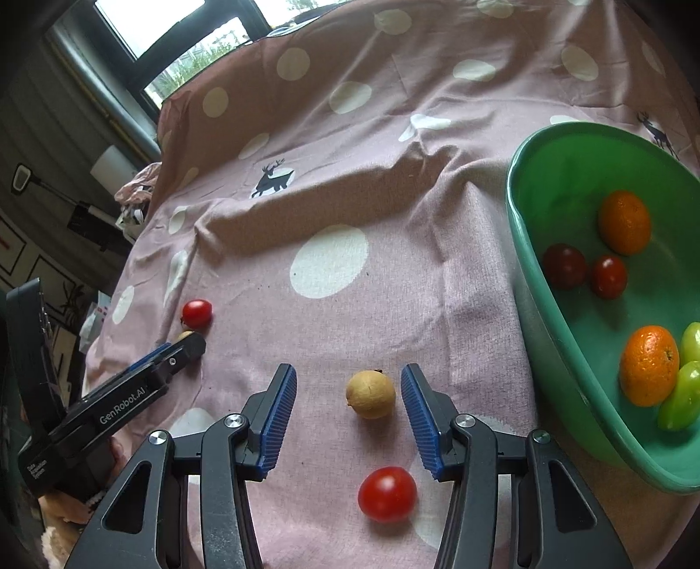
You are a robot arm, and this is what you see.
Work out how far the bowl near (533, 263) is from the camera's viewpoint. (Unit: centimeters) Estimated at 6.8 centimeters.
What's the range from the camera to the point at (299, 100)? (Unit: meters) The depth is 0.376 meters.
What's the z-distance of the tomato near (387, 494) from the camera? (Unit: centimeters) Looks like 9.7 centimeters.
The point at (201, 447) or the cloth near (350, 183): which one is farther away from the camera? The cloth near (350, 183), I'd say.
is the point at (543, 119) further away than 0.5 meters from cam no
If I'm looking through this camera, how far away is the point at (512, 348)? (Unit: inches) I'd estimate 4.0 inches.
